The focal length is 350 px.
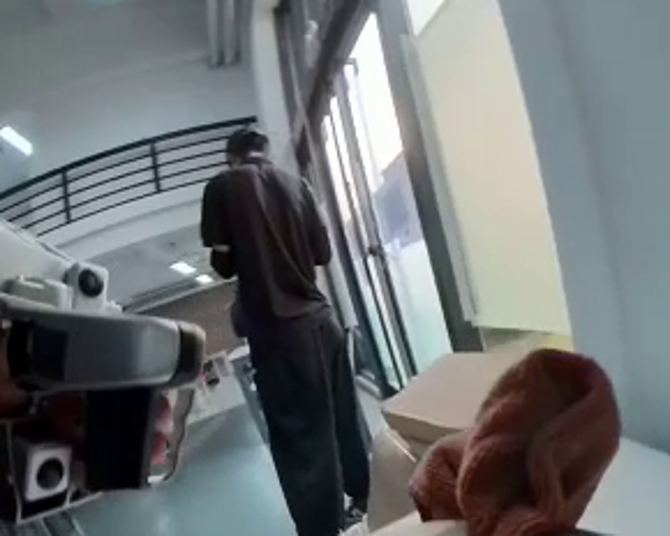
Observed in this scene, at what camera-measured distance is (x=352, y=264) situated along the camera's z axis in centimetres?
279.3

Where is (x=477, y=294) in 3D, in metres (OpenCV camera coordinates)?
(0.538, 0.091, 1.279)

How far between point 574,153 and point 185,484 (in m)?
3.688

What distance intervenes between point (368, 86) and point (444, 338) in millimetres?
1415

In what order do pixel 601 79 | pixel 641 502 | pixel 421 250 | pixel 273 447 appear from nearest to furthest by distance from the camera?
pixel 641 502
pixel 601 79
pixel 273 447
pixel 421 250

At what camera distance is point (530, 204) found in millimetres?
912

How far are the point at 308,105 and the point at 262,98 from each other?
4.455 feet

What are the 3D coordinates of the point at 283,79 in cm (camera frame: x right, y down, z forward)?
(-67.6, -207.1, 403.3)

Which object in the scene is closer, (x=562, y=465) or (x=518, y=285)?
(x=562, y=465)

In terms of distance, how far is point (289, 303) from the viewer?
4.292ft

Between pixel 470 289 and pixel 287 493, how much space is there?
1.051m

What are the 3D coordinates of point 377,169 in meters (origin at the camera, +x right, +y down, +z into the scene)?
(0.210, -0.534, 1.947)

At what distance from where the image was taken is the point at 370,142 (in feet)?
6.613

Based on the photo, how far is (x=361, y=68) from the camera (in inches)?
78.45

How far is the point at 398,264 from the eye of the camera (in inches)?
76.14

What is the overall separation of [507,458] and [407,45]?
1.700 metres

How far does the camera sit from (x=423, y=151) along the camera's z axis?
140.8cm

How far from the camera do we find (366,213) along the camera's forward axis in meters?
2.129

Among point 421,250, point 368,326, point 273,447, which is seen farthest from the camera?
point 368,326

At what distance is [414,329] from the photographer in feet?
6.346

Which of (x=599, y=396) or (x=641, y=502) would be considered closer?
(x=599, y=396)

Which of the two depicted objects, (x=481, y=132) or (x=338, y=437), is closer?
(x=481, y=132)

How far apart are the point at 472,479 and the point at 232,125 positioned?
5.427 metres
